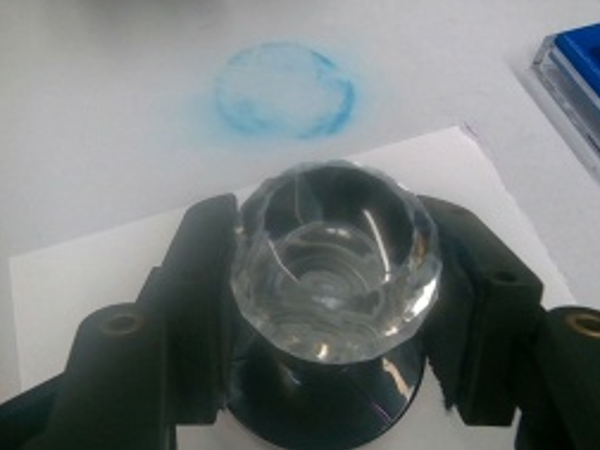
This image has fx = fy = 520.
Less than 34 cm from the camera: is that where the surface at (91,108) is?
yes
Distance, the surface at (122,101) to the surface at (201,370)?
About 12.7 cm.
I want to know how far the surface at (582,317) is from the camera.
Maybe 7.3 cm.
